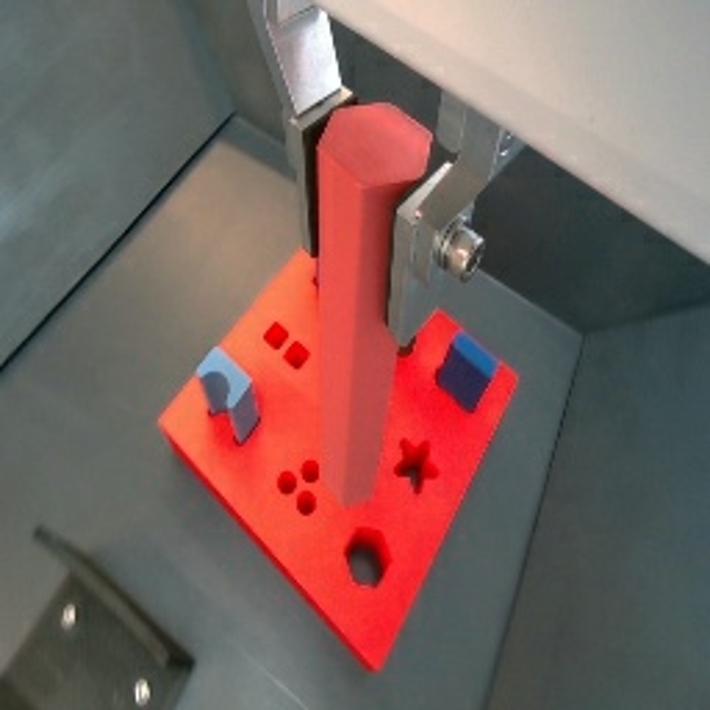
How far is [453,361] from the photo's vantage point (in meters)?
0.364

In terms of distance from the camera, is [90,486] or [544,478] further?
[544,478]

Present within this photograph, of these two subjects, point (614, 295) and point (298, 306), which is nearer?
point (298, 306)

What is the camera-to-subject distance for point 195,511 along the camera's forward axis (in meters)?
0.385

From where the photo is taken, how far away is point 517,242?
0.477 metres

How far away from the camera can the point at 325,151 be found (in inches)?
4.89

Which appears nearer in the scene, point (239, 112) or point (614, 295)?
point (614, 295)

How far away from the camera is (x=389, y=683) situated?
345mm

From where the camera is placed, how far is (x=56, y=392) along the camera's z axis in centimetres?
41.8

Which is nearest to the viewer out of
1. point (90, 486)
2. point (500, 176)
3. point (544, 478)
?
point (90, 486)

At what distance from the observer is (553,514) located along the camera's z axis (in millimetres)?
390

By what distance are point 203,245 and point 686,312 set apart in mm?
504

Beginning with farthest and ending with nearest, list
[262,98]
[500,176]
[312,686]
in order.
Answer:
[262,98]
[500,176]
[312,686]

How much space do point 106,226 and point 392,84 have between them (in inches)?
13.24

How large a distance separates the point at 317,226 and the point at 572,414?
38.1 cm

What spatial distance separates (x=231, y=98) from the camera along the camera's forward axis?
0.580m

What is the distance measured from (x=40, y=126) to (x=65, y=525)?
0.305 m

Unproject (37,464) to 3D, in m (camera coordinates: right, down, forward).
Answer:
(-0.282, 0.075, 0.391)

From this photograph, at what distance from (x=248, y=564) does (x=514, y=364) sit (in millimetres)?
310

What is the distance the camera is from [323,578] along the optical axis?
1.065 ft

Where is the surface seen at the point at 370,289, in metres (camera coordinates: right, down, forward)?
(0.008, -0.016, 0.141)

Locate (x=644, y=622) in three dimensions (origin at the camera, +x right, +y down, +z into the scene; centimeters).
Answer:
(20.9, 14.1, 30.0)

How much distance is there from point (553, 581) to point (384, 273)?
0.314 meters
